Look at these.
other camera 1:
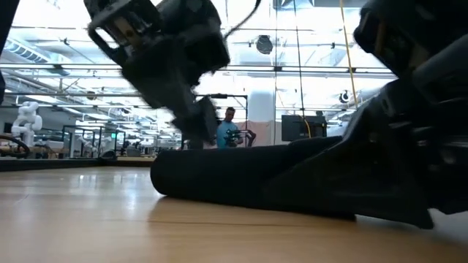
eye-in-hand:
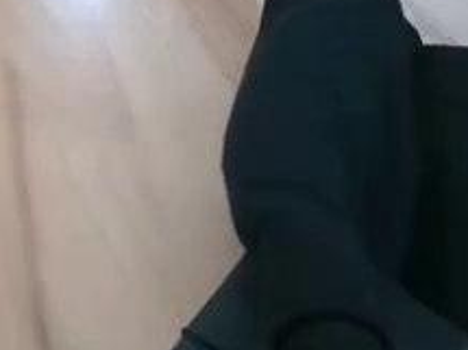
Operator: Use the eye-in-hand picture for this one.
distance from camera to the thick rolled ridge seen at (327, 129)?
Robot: 5.2 in
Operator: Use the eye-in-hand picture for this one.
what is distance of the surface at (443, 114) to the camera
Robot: 6.5 in
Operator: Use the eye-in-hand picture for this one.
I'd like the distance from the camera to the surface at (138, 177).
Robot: 5.5 in
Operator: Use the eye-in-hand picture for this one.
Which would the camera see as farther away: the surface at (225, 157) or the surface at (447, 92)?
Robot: the surface at (447, 92)
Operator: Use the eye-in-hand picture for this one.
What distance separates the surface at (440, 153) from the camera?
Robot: 6.1 in
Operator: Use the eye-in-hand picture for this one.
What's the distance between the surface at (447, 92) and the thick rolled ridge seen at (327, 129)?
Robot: 2.2 in
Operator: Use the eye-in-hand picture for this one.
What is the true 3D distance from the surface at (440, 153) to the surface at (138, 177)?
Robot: 2.6 in
